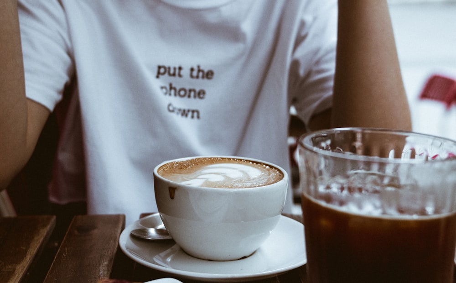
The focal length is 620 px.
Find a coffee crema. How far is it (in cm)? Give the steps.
Location: (220, 172)
Edge pixels: (158, 170), (282, 175)
Size in the image = sqrt((282 - 158)^2 + (175 - 170)^2) = 124 px
Real size: about 9.6 cm
Depth = focal length * real size / size in the image = 620 * 9.6 / 124 = 48.0 cm
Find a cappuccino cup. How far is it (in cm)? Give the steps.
Location: (219, 203)
Edge pixels: (156, 201), (283, 206)
Size in the image = sqrt((283 - 156)^2 + (206 - 201)^2) = 127 px
Real size: about 9.1 cm
Depth = focal length * real size / size in the image = 620 * 9.1 / 127 = 44.4 cm
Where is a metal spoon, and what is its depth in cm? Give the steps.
Location: (151, 233)
Edge pixels: (130, 232), (170, 236)
Size in the image = sqrt((170 - 130)^2 + (236 - 232)^2) = 40 px
Real size: about 3.2 cm
Depth = focal length * real size / size in the image = 620 * 3.2 / 40 = 49.6 cm
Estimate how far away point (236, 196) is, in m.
0.433
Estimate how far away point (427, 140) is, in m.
0.402
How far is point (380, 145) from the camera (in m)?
0.419
